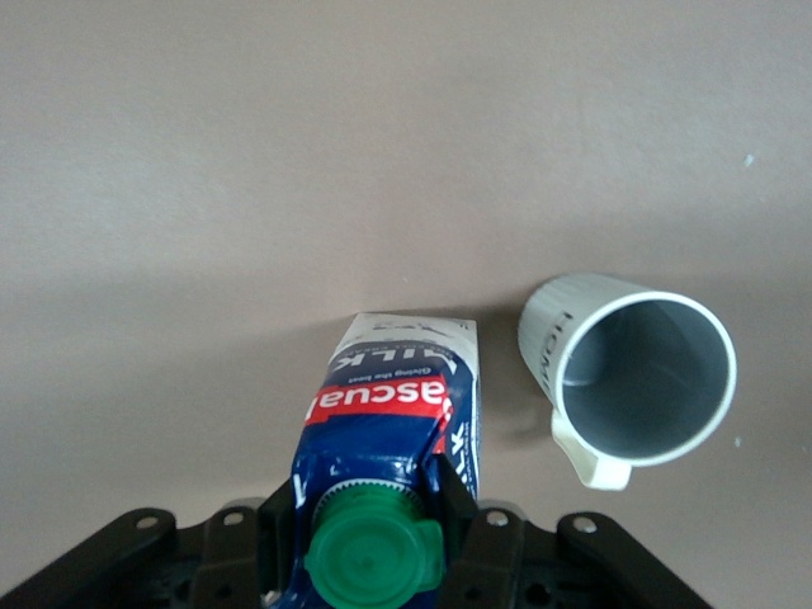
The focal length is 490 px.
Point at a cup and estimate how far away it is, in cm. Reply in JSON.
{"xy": [641, 376], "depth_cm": 28.6}
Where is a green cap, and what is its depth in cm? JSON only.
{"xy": [376, 558], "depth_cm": 12.0}
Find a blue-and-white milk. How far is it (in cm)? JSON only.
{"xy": [395, 419], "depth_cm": 14.1}
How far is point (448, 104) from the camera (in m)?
0.289
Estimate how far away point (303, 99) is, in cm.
28.8
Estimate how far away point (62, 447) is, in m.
0.332
